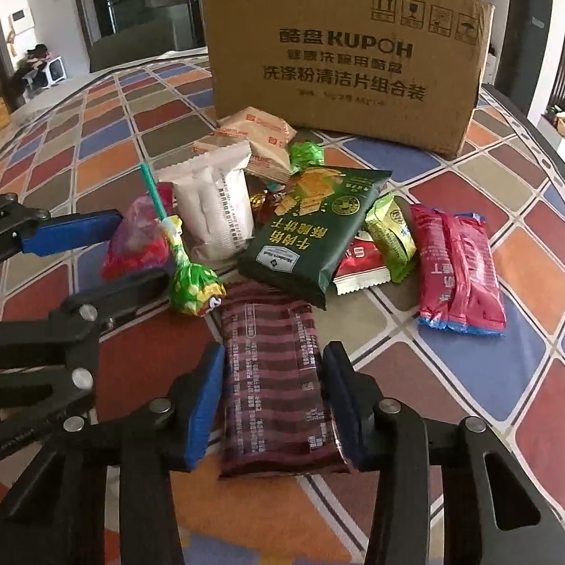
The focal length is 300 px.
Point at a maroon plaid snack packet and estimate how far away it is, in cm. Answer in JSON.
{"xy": [278, 428], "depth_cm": 9.7}
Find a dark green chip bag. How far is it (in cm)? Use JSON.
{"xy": [297, 253], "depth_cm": 13.3}
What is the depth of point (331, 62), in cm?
18.7
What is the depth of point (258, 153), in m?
0.183
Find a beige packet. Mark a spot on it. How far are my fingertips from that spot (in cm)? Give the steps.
Where the fingertips would meet: at (276, 351), depth ≈ 12.9 cm
Beige packet: at (209, 185), depth ≈ 13.9 cm
Ahead = object depth − fingertip depth = 13.9 − 12.9 = 1.0 cm
Right of the fingertips ≈ -3.3 cm
Down from the fingertips ≈ -7.7 cm
Distance = √(ahead² + right² + down²) = √(1.0² + (-3.3)² + (-7.7)²) = 8.4 cm
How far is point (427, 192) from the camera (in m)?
0.194
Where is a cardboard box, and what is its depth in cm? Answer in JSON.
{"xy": [370, 54], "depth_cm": 17.2}
